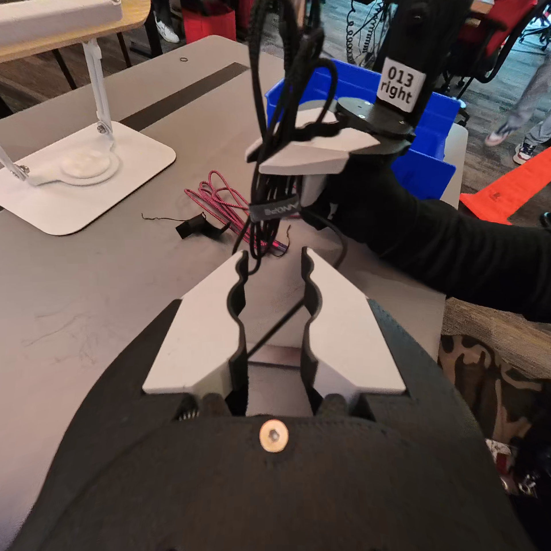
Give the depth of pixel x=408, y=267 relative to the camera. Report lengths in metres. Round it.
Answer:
0.32 metres
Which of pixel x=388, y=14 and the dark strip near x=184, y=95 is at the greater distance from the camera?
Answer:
Pixel x=388, y=14
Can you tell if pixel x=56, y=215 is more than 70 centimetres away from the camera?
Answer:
No
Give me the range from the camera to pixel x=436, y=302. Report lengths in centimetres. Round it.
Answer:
32 centimetres
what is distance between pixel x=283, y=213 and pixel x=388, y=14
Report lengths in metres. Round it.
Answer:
3.85 metres
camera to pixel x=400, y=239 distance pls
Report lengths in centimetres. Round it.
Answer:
29 centimetres
